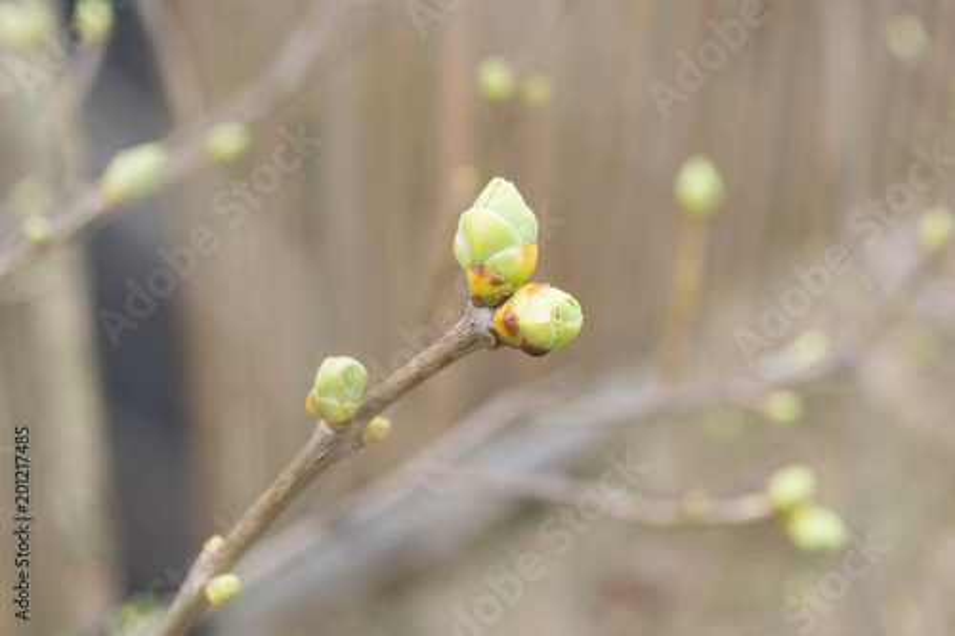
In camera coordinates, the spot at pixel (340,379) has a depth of 0.131m.
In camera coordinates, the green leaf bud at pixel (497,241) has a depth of 0.129m.
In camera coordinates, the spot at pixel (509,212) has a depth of 0.130m.
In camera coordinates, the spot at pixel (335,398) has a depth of 0.131m.
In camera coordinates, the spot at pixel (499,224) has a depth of 0.129m.
